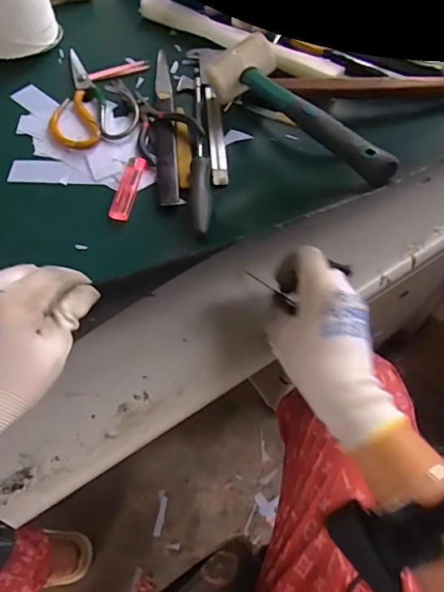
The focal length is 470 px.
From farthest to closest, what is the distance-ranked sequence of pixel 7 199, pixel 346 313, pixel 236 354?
pixel 7 199 > pixel 236 354 > pixel 346 313

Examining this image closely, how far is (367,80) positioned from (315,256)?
0.955 feet

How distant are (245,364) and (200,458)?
0.754 m

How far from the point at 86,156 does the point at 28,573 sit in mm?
558

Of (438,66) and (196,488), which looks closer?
(438,66)

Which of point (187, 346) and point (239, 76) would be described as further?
point (239, 76)

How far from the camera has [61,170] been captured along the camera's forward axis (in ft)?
1.689

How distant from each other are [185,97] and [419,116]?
0.901ft

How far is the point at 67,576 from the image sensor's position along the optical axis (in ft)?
3.055

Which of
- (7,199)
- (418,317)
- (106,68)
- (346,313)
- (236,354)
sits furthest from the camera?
(418,317)

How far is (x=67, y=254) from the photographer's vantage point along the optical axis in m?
0.461

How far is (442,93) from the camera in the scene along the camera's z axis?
50.9 centimetres

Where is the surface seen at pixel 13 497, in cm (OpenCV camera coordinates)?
(-15.9, 15.3, 35.6)

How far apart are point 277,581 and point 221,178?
43.1 centimetres

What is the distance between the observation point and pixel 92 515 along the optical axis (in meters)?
1.020

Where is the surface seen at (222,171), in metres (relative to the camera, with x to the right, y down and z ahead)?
(0.000, -0.136, 0.509)

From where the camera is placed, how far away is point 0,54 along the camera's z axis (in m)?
0.611

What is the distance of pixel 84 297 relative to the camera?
31.1cm

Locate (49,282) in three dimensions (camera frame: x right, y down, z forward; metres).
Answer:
(-0.105, -0.008, 0.284)

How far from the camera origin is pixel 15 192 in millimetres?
505

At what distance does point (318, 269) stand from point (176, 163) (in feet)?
0.795

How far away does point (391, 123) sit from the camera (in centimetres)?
53.7
